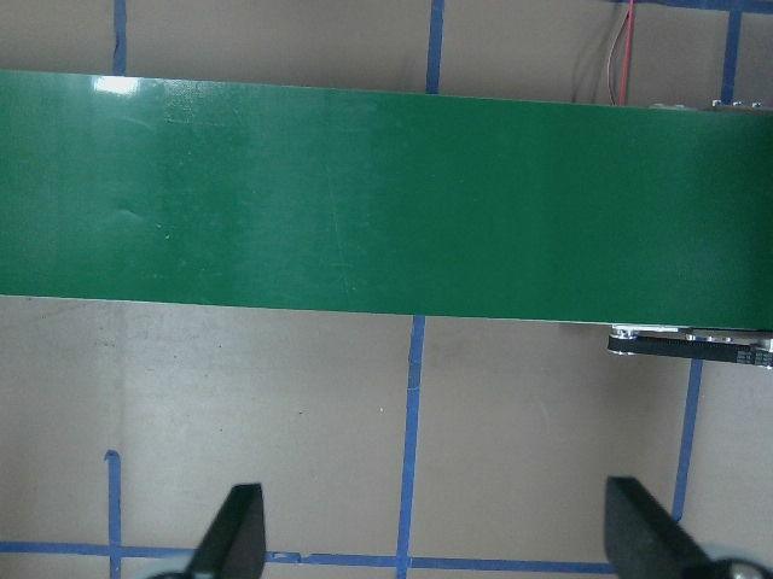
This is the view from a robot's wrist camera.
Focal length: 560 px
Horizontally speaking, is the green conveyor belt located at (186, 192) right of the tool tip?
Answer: No.
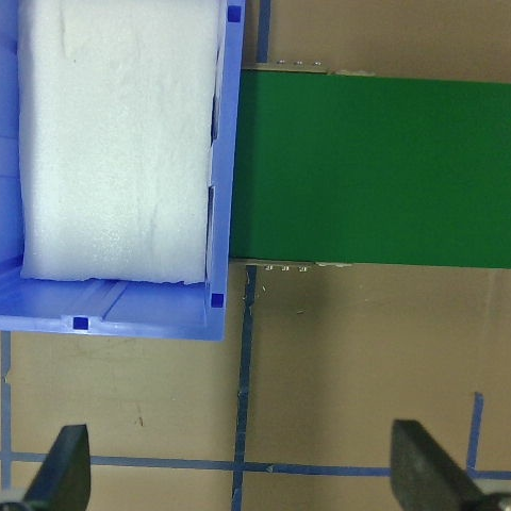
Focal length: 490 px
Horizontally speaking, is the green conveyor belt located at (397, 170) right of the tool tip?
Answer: Yes.
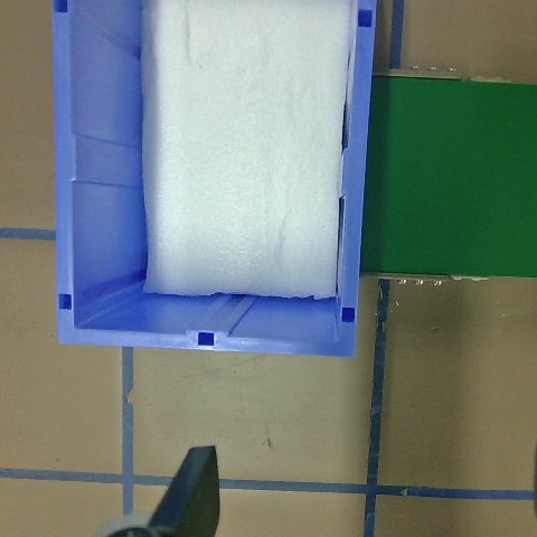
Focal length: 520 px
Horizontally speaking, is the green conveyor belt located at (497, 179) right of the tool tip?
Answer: Yes.
